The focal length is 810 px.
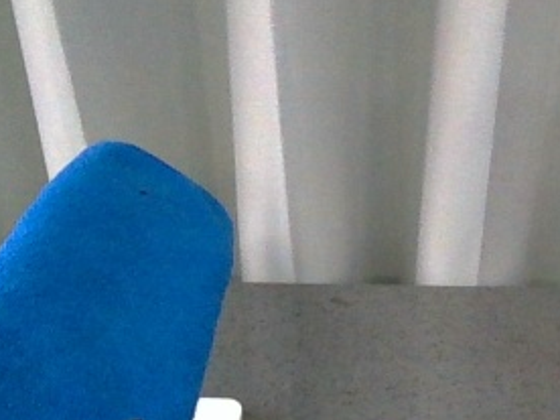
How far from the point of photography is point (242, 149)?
0.624 metres

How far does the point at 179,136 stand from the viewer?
2.127ft

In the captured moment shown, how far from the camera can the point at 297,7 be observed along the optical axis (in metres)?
0.552

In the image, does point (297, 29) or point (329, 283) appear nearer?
point (297, 29)

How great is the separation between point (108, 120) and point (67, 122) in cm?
2.7

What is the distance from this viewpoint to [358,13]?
575mm

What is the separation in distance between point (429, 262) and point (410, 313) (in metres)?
0.052

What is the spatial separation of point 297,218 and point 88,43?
19.0 centimetres

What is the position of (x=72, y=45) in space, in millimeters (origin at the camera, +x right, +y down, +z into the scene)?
(-135, -108, 574)

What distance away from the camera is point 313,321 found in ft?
2.023

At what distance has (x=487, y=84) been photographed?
22.12 inches

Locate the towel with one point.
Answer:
(15, 398)

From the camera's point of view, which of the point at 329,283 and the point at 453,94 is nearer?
the point at 453,94

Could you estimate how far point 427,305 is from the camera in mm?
633

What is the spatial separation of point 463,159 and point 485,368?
155 millimetres

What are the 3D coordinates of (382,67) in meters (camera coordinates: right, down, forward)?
(0.076, -0.103, 0.601)

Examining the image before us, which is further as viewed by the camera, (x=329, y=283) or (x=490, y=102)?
(x=329, y=283)

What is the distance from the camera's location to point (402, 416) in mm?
508
